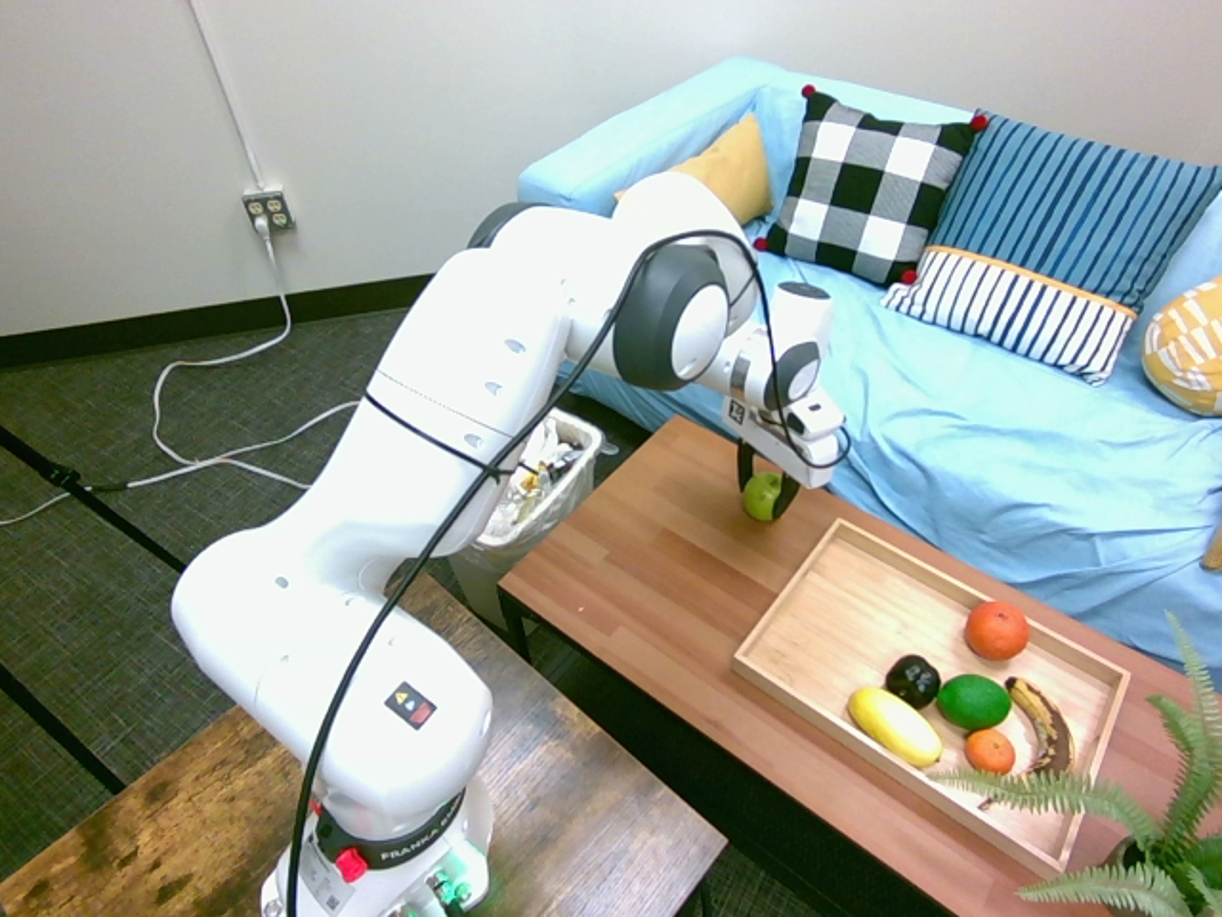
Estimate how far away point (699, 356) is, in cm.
53.1
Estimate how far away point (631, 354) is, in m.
0.518
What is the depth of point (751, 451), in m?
1.119
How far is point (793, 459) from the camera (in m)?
1.019
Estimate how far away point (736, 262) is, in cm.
63.3
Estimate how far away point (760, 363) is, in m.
0.873
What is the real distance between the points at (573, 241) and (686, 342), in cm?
11.1
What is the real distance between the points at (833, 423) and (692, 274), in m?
0.526
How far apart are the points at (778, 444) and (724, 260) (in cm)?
46.3
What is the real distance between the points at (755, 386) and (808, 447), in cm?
14.5
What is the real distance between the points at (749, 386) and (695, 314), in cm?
39.2
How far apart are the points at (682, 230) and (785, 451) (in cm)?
50.6
